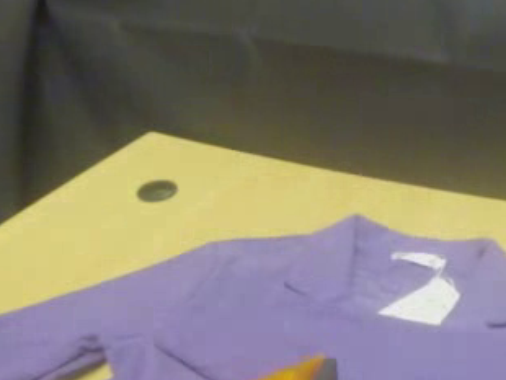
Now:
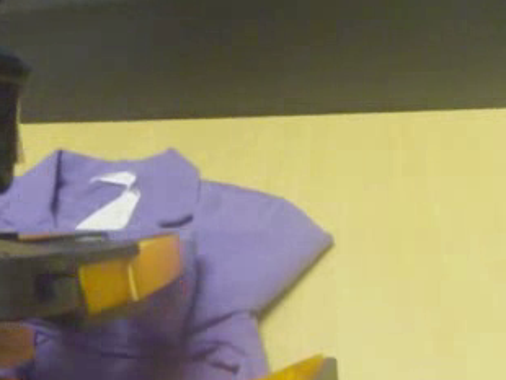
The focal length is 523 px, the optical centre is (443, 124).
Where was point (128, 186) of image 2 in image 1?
[437, 271]
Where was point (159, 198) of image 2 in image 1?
[484, 295]
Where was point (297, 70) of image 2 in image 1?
out of view
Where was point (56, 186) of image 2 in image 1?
[353, 256]
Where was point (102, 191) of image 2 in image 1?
[405, 271]
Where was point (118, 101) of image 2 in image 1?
[407, 164]
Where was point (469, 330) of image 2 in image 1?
out of view
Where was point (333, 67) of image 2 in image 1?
out of view
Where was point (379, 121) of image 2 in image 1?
out of view
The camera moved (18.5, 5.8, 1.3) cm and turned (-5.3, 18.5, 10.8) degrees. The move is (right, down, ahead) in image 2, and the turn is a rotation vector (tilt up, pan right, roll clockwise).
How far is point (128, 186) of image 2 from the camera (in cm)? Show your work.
Match in image 1: (437, 271)
Lens distortion: too large to triangulate
Estimated depth ≈ 45.8 cm
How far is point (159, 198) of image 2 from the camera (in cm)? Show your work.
Match in image 1: (484, 295)
Lens distortion: too large to triangulate
Estimated depth ≈ 44.6 cm
